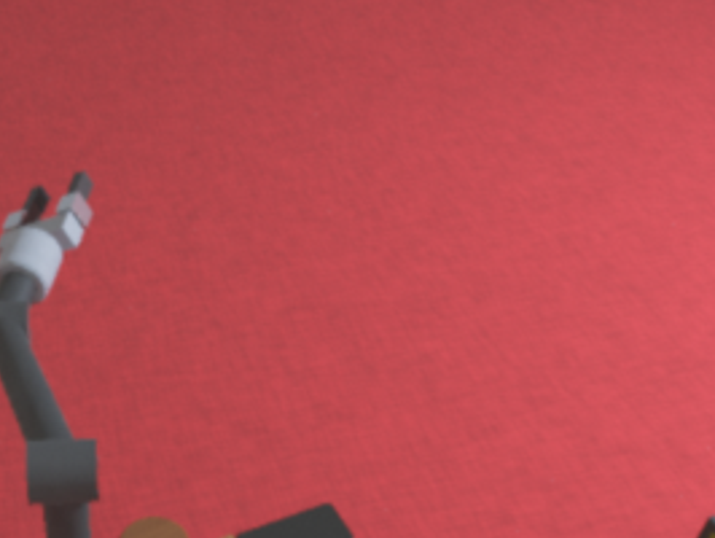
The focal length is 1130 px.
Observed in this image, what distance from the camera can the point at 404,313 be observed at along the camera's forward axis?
5.946 ft

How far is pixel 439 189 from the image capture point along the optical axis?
2094 mm

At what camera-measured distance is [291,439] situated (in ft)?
5.138

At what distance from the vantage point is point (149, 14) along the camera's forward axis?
8.219ft

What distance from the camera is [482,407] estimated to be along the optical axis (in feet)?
5.471

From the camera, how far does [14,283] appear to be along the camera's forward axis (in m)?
1.219

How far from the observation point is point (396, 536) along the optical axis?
1.457 meters

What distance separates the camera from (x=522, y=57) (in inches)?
98.91
